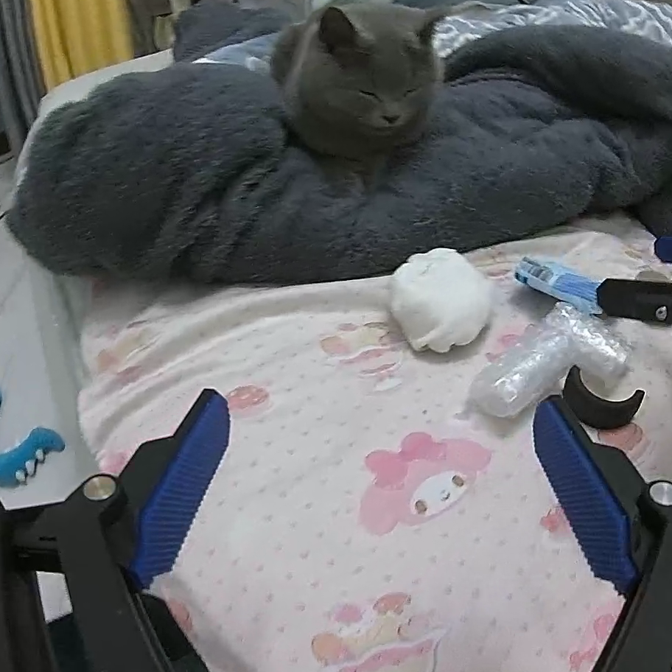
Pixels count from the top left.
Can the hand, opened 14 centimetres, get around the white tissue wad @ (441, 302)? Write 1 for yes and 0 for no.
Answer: 1
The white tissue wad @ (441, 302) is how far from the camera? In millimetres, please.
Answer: 270 millimetres
